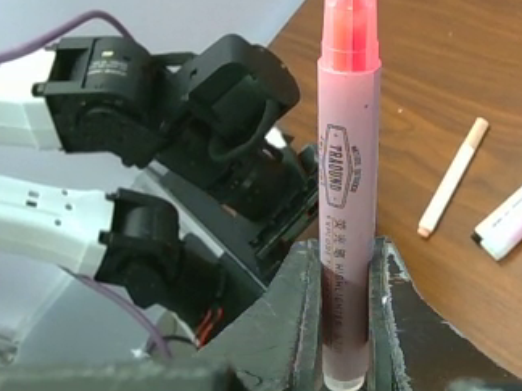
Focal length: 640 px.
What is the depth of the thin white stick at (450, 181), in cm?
59.2
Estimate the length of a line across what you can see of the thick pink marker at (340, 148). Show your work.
True size ≈ 1.1 cm
Edges: (319, 148), (377, 148)
Apparent size = 377 − 319 = 58 px
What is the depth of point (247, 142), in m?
0.46
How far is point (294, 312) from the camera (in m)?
0.10
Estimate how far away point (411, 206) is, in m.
0.58
